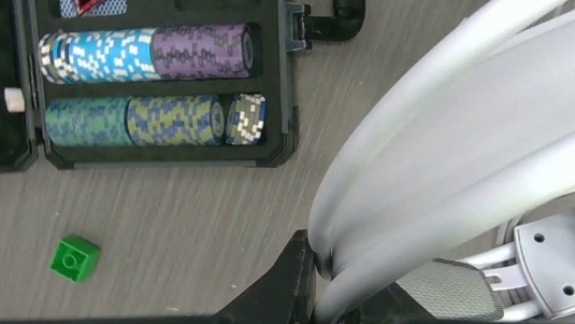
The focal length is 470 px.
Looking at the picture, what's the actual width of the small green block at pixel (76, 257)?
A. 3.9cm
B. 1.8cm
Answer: A
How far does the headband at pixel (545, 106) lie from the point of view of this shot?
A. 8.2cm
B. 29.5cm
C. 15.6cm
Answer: A
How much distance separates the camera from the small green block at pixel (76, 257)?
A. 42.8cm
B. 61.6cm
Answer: A
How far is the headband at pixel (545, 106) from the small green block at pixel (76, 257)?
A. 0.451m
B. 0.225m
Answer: A
